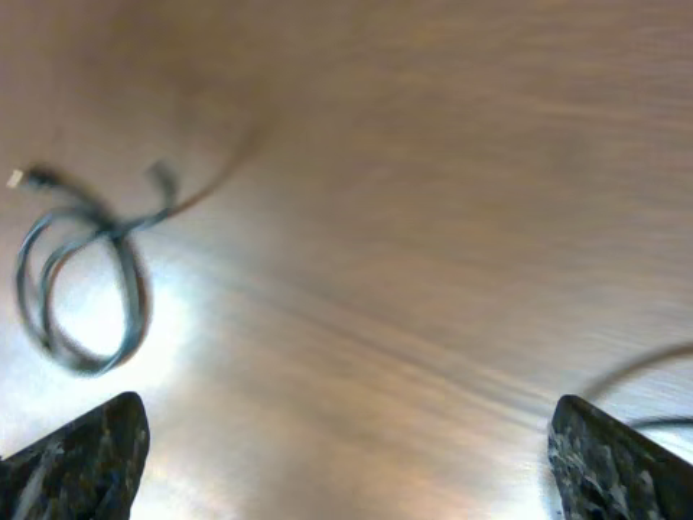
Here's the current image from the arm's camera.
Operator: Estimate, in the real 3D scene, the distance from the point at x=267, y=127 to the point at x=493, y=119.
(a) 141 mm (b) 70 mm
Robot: a
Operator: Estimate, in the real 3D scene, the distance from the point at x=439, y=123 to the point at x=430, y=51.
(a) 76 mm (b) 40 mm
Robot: b
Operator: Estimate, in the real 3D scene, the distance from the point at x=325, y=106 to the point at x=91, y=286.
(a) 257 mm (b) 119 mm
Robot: a
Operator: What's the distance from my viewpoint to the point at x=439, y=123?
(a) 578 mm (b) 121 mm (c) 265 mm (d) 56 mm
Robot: c
